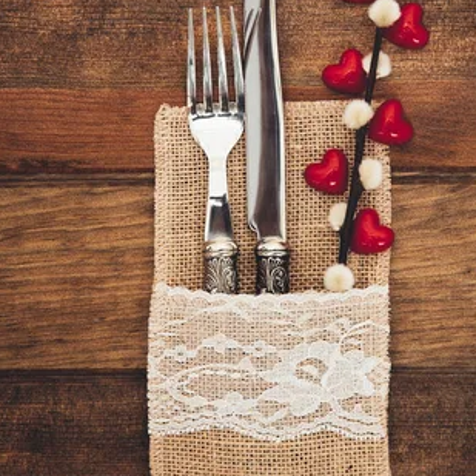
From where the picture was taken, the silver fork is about 0.59 metres away.
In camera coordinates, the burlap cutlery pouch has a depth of 0.57 metres.
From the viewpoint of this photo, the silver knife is 0.58 metres away.
